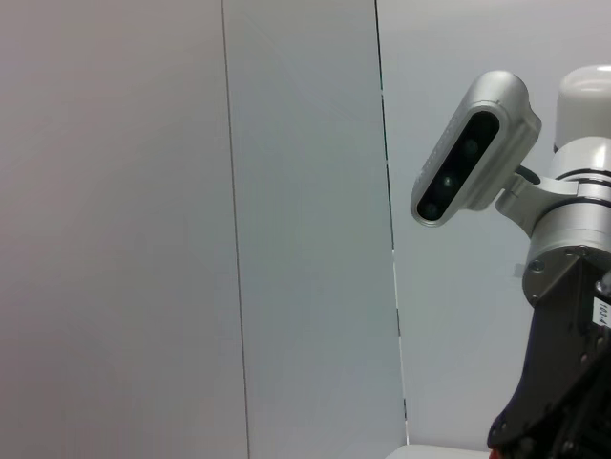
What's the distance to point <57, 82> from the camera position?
approx. 18.1 inches
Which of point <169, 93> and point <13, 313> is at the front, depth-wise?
point <13, 313>
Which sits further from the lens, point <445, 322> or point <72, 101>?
point <445, 322>
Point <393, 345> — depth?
approx. 36.1 inches
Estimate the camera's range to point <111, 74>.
approx. 19.8 inches
